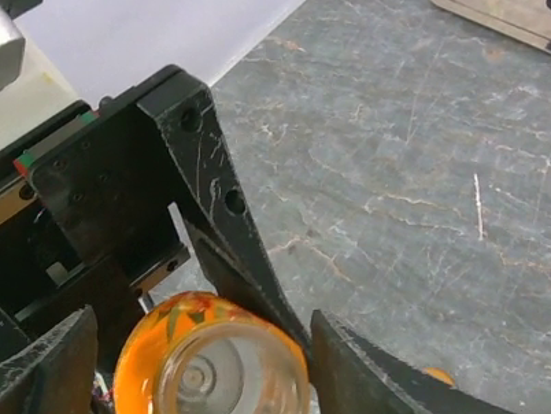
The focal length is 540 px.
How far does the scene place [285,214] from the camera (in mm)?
579

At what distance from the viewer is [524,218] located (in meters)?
0.48

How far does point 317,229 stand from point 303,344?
36.9 centimetres

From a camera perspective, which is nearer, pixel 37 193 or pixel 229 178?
pixel 37 193

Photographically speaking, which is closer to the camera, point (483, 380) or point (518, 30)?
point (483, 380)

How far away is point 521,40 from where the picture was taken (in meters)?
0.56

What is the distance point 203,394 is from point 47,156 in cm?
8.6

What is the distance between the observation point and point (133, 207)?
185mm

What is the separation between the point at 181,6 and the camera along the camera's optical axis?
0.71 m

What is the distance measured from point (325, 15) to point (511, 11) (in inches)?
8.43

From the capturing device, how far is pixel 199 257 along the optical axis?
0.20 meters

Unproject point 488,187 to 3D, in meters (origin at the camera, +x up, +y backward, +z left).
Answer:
(0.017, -0.505, -0.188)

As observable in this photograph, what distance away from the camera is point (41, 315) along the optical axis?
175 mm

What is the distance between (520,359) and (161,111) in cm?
37.7

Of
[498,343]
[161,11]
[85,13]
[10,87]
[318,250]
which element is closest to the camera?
[10,87]

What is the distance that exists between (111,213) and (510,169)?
42.0 centimetres

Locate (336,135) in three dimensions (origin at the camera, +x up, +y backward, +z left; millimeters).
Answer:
(77, -602, -64)

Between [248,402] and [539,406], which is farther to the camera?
[539,406]

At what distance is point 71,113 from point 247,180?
0.46m

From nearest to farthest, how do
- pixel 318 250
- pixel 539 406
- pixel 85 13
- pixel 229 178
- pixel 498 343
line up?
pixel 229 178
pixel 539 406
pixel 498 343
pixel 318 250
pixel 85 13

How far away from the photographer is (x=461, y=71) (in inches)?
22.69

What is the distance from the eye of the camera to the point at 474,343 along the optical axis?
44.4 centimetres

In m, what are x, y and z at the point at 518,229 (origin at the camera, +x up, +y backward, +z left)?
(-0.020, -0.476, -0.203)
